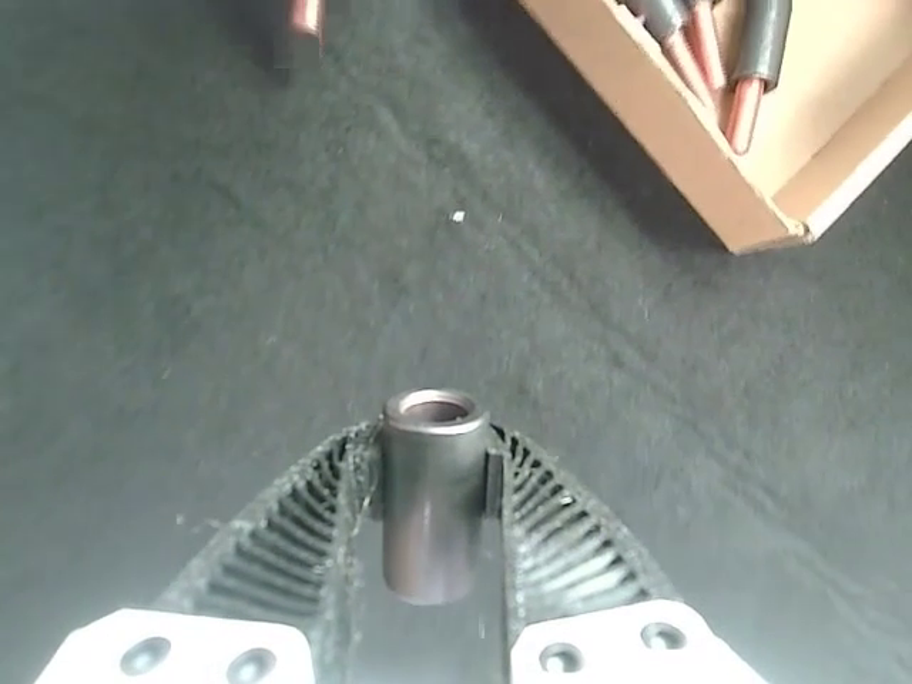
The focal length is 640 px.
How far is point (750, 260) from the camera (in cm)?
26.0
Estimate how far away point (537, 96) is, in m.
0.241
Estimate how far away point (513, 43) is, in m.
0.239
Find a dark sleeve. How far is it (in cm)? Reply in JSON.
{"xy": [435, 486], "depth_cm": 11.7}
